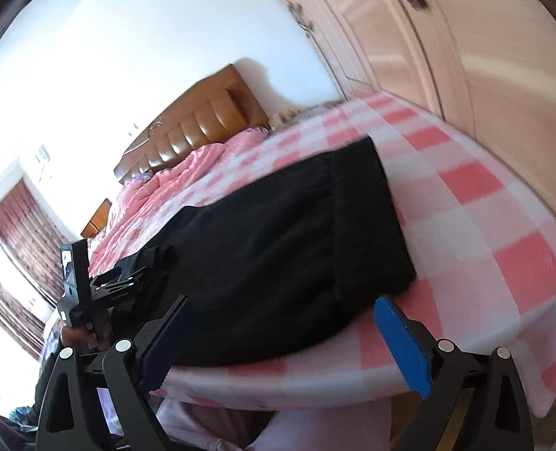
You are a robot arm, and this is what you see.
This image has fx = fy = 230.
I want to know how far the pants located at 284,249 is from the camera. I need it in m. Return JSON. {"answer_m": 0.228}
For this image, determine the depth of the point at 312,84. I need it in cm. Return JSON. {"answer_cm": 155.4}
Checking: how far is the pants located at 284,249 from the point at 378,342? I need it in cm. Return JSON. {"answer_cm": 12.8}
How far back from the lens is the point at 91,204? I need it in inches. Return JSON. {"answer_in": 100.2}
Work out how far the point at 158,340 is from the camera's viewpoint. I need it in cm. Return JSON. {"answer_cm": 7.2}
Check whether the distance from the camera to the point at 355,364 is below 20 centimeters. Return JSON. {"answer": true}
